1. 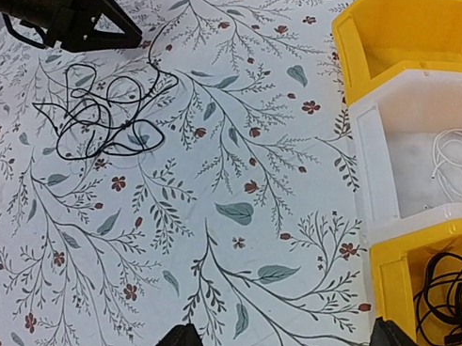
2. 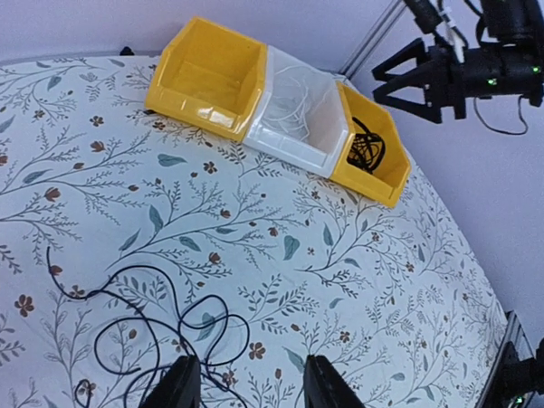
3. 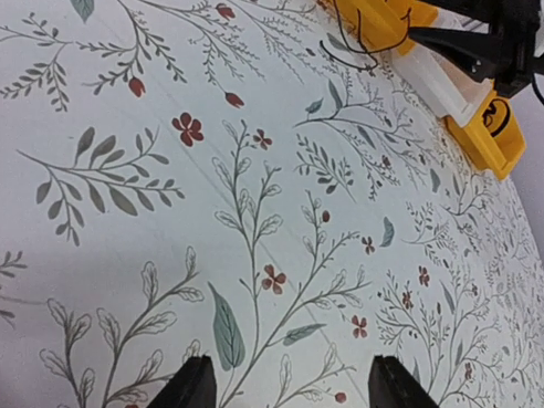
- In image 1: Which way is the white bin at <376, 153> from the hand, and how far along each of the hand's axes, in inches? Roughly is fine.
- Right: 3 inches, up: 0 inches, forward: 6 inches.
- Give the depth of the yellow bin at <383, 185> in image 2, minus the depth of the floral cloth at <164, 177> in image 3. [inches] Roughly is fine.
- 10 inches.
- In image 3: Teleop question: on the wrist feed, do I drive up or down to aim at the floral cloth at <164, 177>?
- Up.
